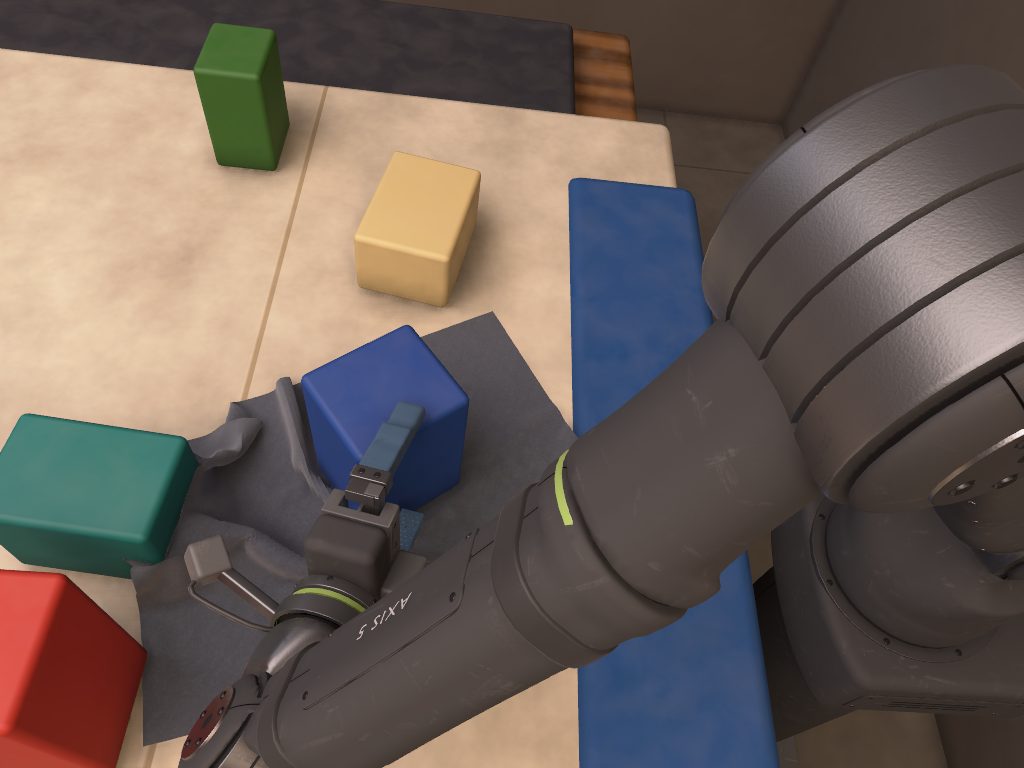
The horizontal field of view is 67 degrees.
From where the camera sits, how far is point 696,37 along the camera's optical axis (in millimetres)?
2195

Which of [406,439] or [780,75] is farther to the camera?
[780,75]

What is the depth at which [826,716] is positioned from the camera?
840 millimetres

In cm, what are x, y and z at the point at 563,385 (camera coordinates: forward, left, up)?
(78.7, -5.3, -0.2)

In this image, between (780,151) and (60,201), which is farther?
(60,201)

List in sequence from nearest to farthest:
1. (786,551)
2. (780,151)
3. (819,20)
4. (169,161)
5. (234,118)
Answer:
1. (780,151)
2. (786,551)
3. (234,118)
4. (169,161)
5. (819,20)

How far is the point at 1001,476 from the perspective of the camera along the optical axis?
209mm

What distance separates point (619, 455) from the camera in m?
0.26

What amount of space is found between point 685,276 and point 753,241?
68.9cm

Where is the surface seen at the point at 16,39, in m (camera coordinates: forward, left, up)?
(0.995, 0.643, 0.447)

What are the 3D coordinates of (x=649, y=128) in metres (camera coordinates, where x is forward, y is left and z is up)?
(1.034, -0.186, 0.345)

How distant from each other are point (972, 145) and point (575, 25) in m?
2.21

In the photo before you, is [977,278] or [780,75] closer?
[977,278]

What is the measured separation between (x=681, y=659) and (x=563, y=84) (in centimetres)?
78.6

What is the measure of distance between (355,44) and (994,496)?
1001 millimetres

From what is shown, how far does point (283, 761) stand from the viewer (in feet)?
1.19

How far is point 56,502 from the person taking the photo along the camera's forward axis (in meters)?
0.56

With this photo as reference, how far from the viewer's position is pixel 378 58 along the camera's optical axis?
41.72 inches

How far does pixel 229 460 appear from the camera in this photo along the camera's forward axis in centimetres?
66.0

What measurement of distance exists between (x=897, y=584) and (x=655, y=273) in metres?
0.42

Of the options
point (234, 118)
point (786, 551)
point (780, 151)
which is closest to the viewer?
point (780, 151)

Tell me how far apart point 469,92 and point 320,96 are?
19.8 centimetres

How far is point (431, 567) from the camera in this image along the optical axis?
1.147ft
